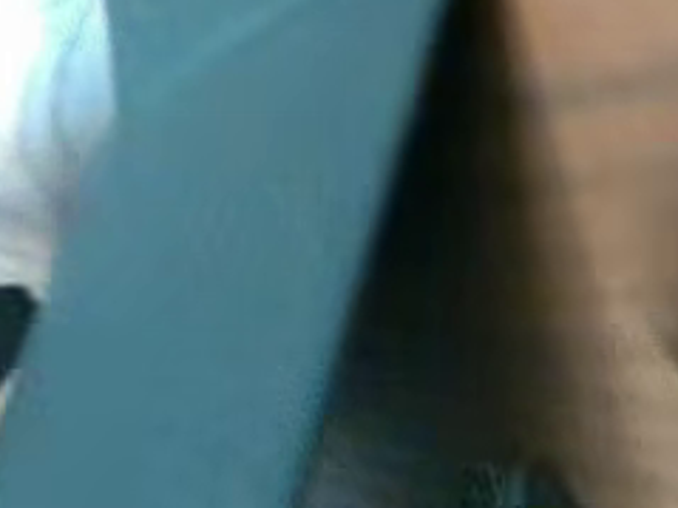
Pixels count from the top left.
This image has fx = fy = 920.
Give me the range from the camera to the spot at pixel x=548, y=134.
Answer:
12.1 centimeters
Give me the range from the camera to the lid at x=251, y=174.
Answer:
16.2 centimeters
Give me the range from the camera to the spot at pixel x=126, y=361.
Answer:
18.5 centimeters
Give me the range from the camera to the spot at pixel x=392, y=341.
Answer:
16.6 centimeters
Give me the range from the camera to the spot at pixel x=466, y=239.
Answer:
14.1 centimeters
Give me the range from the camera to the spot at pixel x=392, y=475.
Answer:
17.1 centimeters
